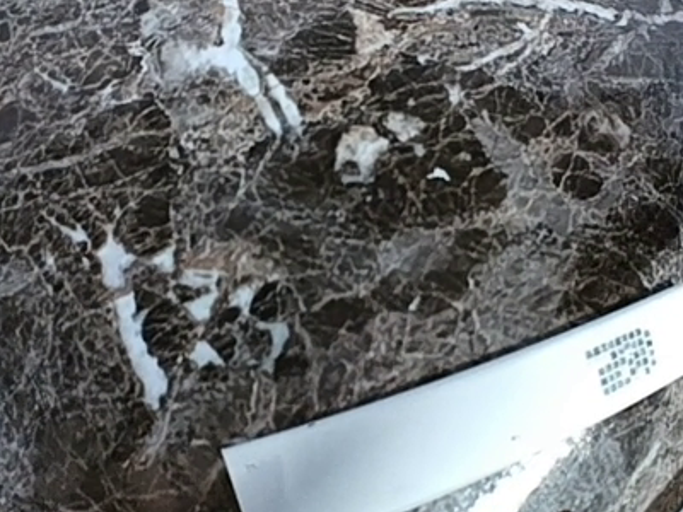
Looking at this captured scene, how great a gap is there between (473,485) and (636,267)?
0.282 feet

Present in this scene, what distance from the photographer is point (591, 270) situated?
0.537 feet

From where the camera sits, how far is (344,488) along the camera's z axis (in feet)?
0.430

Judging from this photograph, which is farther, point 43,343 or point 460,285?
point 460,285

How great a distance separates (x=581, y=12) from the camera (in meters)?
0.181

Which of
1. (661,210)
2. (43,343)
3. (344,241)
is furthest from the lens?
(661,210)

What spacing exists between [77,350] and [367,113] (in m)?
0.093

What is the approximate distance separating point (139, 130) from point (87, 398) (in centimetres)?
6.3

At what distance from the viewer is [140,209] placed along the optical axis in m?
0.130

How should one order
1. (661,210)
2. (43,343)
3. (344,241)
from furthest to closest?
(661,210) > (344,241) > (43,343)

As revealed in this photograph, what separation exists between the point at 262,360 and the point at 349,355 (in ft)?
0.069

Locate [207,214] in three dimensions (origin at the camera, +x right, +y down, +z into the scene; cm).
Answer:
(-3.1, -1.0, 13.5)

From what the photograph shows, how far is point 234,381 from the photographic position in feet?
0.428

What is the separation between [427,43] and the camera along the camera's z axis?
160mm

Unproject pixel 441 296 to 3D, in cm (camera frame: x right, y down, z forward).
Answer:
(2.6, 1.0, 14.9)

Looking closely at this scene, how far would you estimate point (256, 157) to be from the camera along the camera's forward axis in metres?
0.140

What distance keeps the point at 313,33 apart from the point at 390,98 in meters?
0.027

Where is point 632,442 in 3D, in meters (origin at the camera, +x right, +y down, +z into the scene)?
(0.089, 0.059, 0.159)

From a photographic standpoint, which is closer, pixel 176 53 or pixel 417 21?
pixel 176 53

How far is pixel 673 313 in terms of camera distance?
165 mm

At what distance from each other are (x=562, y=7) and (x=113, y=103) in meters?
0.148

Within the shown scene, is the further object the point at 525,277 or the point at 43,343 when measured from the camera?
the point at 525,277

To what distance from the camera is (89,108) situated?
0.130 metres
